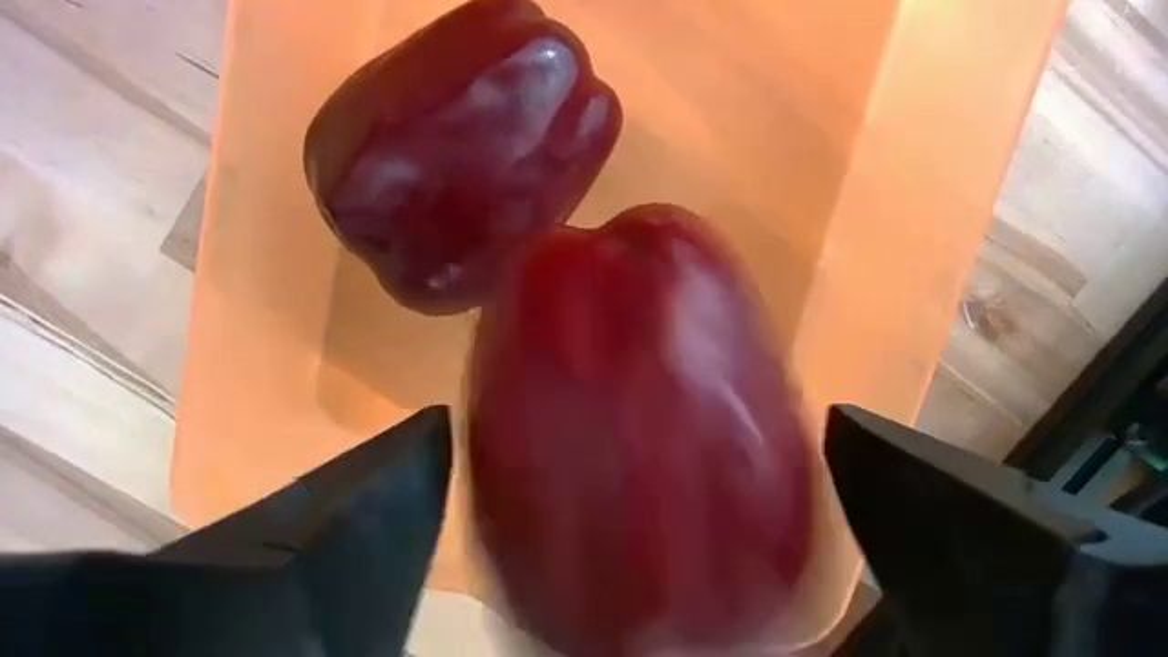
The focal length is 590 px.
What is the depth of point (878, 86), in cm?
20.3
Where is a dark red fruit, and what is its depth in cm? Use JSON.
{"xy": [464, 148], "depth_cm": 14.7}
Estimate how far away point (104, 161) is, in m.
0.196
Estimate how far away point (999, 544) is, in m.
0.068
